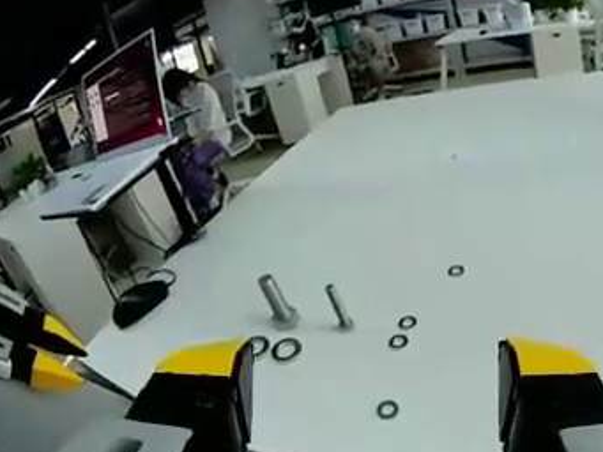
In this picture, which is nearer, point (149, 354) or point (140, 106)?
point (149, 354)

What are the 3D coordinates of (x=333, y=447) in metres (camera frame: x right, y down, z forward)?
(0.019, 0.184, 0.270)

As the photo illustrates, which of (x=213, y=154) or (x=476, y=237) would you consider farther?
(x=213, y=154)

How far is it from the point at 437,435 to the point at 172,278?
505 millimetres

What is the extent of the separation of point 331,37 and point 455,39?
1.932m

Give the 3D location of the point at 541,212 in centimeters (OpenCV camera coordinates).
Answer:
(31.5, -1.1, 42.2)

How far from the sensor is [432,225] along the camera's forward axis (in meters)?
0.496

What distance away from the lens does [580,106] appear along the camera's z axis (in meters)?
0.664

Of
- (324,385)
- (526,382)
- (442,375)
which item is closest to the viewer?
(526,382)

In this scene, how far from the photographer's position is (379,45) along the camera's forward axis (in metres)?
4.422

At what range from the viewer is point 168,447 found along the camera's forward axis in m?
0.066

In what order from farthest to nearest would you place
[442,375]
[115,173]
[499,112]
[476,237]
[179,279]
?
[499,112]
[115,173]
[179,279]
[476,237]
[442,375]

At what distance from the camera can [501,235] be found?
418mm

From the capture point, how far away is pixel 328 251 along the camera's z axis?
1.761 ft

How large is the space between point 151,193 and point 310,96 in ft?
7.166

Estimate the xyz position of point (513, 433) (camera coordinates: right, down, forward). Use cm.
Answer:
(4.8, 5.2, 7.0)

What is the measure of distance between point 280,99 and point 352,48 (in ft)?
3.971

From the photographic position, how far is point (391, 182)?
654 millimetres

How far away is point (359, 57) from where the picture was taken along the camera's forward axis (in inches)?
169.26

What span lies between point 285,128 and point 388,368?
4.007 metres

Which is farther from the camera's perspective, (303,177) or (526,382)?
(303,177)

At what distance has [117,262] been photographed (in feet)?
9.223

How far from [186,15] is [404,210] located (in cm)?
607.6
